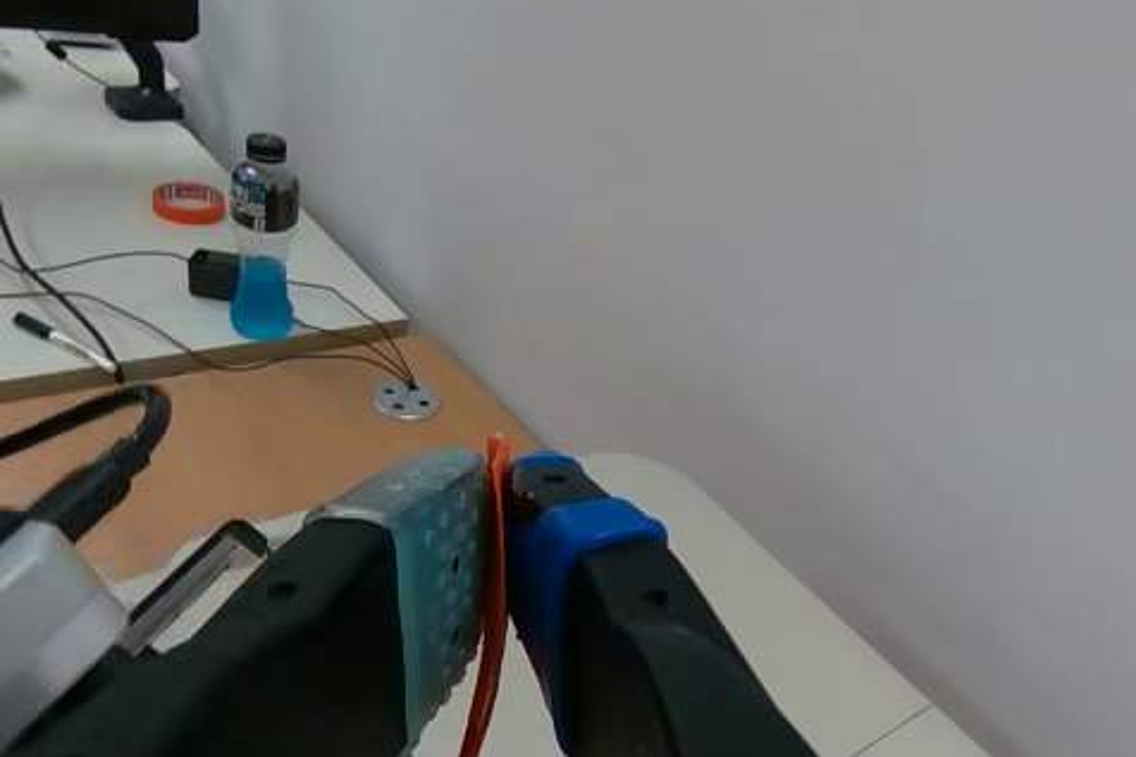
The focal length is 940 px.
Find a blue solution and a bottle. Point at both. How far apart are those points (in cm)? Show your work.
Blue solution: at (263, 306), depth ≈ 104.6 cm
Bottle: at (268, 192), depth ≈ 95.0 cm
Difference in the image plane ≈ 10.8 cm
Depth difference = 104.6 − 95.0 = 9.6 cm
Distance = √(difference in the image plane² + depth difference²) = √(10.8² + 9.6²) = 14.4 cm
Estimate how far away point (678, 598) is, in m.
0.091
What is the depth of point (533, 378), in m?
1.004
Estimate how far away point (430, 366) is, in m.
1.097
